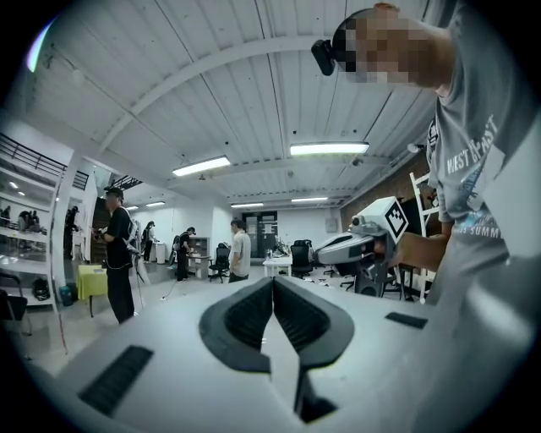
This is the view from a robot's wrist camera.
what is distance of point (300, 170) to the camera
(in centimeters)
300.6 cm
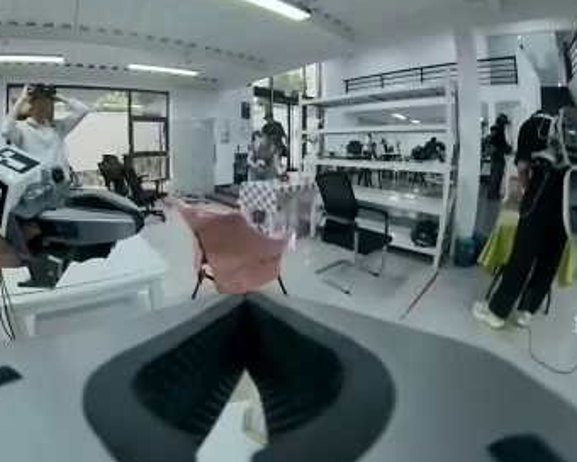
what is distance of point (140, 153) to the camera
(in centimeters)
497.8 cm
